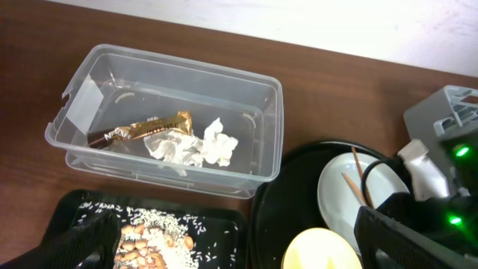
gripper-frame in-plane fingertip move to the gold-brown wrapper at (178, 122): left by 102 millimeters; down by 88 millimeters
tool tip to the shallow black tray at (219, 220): 318 millimeters
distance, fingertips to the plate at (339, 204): 399 millimeters
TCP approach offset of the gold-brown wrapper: 301 millimeters
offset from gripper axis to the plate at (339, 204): right by 181 millimeters; down by 233 millimeters
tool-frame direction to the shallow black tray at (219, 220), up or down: down
